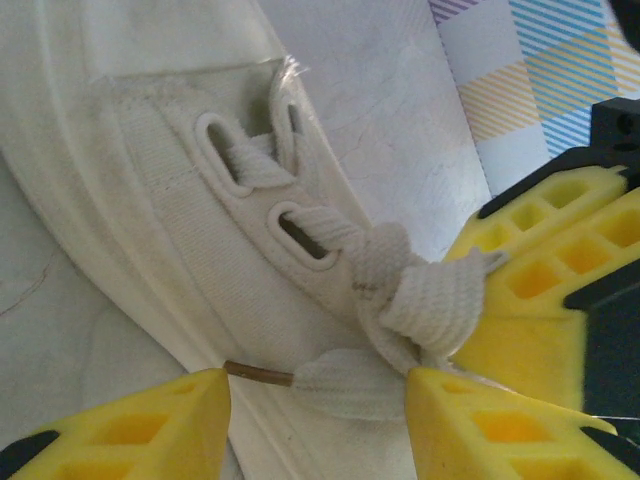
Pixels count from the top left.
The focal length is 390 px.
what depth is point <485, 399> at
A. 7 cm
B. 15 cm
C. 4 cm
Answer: A
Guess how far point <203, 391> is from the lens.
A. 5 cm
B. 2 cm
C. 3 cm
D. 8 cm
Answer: D
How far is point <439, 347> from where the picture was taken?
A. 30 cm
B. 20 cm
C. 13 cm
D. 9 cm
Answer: D
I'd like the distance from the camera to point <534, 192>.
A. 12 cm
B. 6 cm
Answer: A
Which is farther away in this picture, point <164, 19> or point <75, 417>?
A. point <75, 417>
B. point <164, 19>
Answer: B
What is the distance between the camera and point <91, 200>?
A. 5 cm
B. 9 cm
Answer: B
